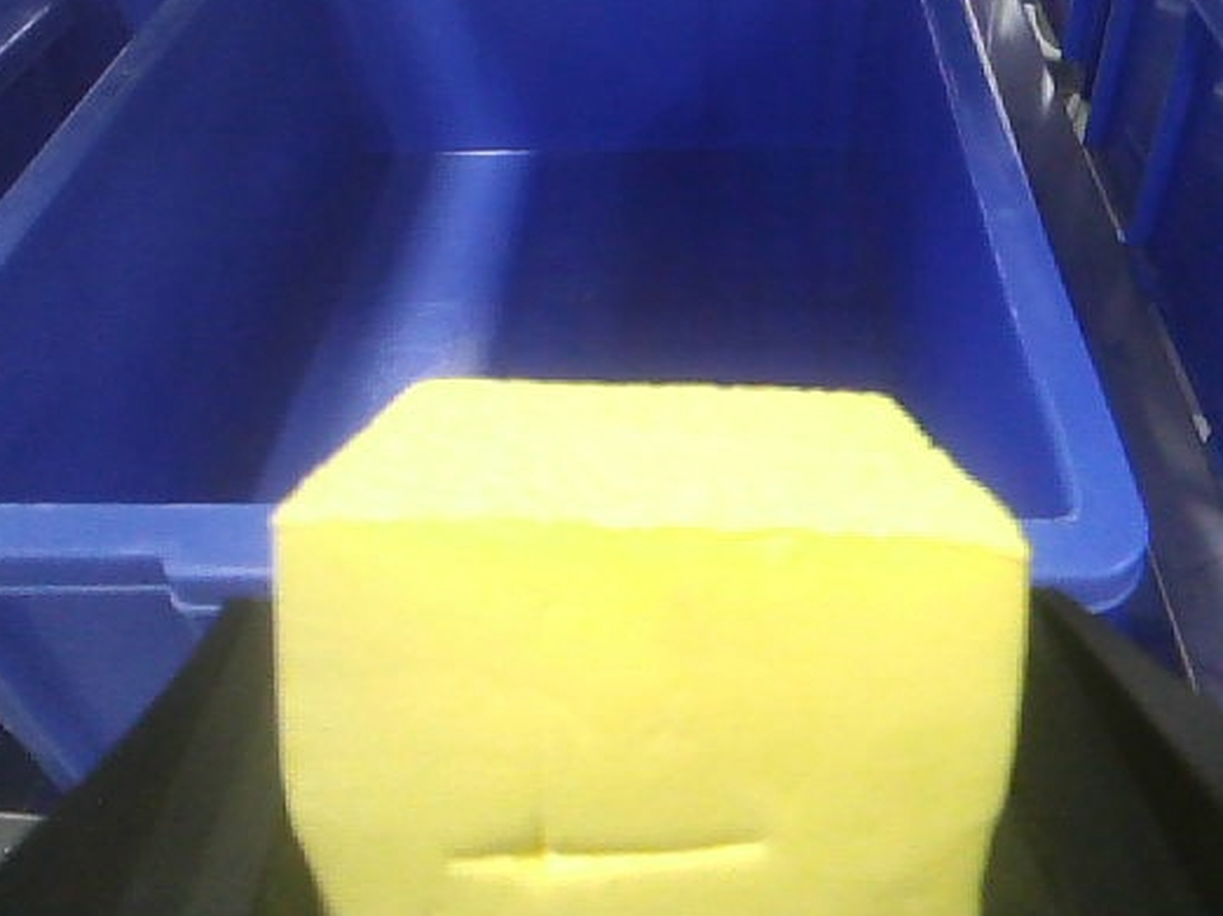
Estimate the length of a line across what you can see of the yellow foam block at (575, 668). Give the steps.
Physical size ≈ 5.1 cm
Edges: (279, 668), (1020, 668)
Size in pixels = 1020 − 279 = 741 px
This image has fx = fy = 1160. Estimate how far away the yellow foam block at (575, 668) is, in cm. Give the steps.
Distance from the camera = focal length × physical size ÷ size in pixels = 1160 × 5.1 ÷ 741 = 8.0 cm
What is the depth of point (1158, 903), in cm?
7.4
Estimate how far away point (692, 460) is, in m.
0.089
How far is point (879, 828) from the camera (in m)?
0.083
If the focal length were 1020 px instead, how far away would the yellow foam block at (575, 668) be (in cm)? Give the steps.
Distance from the camera = focal length × physical size ÷ size in pixels = 1020 × 5.1 ÷ 741 = 7.0 cm
